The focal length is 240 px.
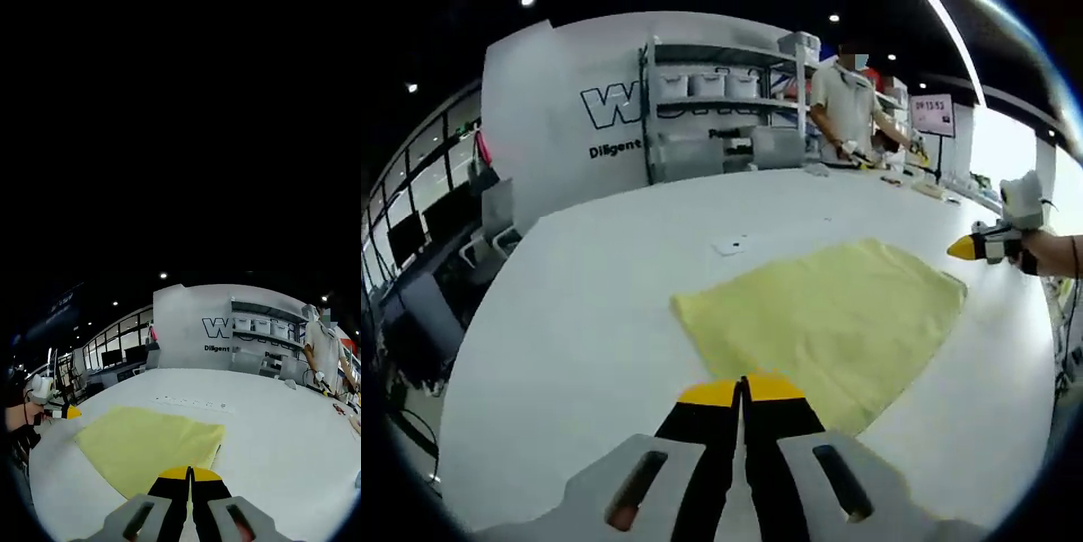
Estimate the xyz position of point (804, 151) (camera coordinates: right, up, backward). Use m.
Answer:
(0.844, 1.298, -2.305)

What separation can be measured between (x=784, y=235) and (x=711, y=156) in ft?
5.16

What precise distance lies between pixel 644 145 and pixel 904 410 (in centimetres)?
260.1

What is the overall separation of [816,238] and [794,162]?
2.13 metres

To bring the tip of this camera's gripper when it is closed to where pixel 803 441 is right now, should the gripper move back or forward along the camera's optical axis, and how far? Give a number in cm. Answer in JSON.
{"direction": "back", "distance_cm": 6.7}

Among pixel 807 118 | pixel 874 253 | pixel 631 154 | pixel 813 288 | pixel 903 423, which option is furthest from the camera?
pixel 807 118

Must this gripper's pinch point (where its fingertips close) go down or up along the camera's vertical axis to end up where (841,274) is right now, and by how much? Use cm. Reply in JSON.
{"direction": "up", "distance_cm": 4.5}

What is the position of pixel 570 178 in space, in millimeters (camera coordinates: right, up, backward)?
(-1538, 892, -1847)

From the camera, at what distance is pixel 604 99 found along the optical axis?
166.1 centimetres

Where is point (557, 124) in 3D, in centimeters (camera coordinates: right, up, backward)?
(-160.8, 137.6, -151.8)

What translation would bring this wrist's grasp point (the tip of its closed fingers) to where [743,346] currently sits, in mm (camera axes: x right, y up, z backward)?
(16, -15, -78)

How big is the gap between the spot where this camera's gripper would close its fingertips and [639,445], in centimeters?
7.4

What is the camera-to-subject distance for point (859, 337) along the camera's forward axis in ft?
0.66

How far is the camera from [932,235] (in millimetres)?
409

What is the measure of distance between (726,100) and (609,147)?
1.20 metres

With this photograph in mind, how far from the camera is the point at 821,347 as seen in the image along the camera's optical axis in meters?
0.19

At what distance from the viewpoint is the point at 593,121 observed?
5.637 feet

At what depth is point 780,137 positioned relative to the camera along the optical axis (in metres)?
2.05

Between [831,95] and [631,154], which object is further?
[631,154]

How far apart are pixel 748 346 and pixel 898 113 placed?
5.06m

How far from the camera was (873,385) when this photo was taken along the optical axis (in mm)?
154

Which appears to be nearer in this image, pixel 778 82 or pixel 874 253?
pixel 874 253

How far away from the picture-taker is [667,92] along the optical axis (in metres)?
1.50

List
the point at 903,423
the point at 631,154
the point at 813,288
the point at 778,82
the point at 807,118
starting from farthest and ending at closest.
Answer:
1. the point at 807,118
2. the point at 778,82
3. the point at 631,154
4. the point at 813,288
5. the point at 903,423

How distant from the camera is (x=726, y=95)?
5.659ft

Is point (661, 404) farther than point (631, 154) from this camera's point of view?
No

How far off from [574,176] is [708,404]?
2518mm
